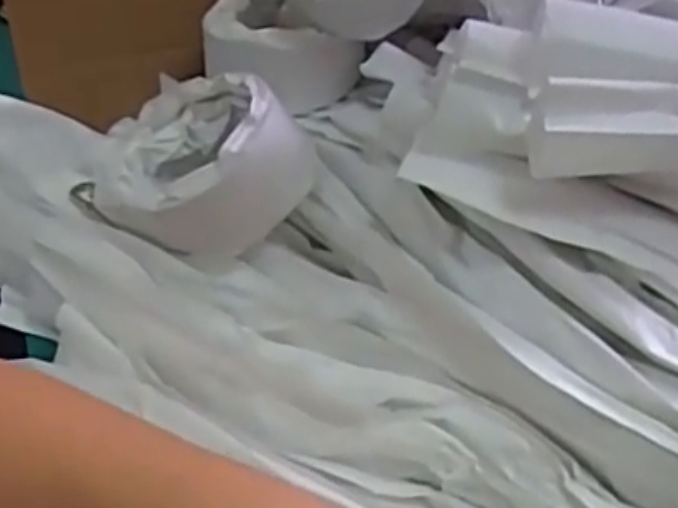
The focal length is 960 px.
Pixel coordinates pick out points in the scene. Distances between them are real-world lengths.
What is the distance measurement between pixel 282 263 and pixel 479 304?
0.108 metres

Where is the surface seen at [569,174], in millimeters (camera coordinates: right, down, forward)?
(97, -34, 403)

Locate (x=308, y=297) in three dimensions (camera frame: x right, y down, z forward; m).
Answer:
(-0.015, 0.021, 0.472)

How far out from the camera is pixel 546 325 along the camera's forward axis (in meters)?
0.421

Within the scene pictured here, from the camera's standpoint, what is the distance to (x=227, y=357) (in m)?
0.451

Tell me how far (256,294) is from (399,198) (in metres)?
0.086

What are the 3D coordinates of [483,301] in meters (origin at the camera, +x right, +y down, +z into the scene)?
(0.066, 0.022, 0.439)

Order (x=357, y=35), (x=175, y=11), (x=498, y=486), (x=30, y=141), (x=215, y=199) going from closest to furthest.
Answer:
1. (x=498, y=486)
2. (x=215, y=199)
3. (x=357, y=35)
4. (x=30, y=141)
5. (x=175, y=11)

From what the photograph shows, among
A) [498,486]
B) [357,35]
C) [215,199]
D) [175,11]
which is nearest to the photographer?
[498,486]

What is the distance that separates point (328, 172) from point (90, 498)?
0.264 metres

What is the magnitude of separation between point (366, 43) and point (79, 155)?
7.32 inches

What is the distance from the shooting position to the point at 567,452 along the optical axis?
1.329 ft

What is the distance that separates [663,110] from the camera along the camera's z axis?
1.297ft

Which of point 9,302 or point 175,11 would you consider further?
point 175,11

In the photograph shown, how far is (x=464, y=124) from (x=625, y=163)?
0.076m

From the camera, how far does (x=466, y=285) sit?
445 mm

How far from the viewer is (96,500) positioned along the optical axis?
0.276 meters

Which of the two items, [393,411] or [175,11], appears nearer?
[393,411]

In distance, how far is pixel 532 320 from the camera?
42.5 centimetres

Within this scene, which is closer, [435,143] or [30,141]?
[435,143]

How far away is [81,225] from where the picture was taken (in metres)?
0.515

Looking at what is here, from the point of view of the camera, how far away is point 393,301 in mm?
460

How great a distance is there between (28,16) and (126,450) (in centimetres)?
67.5
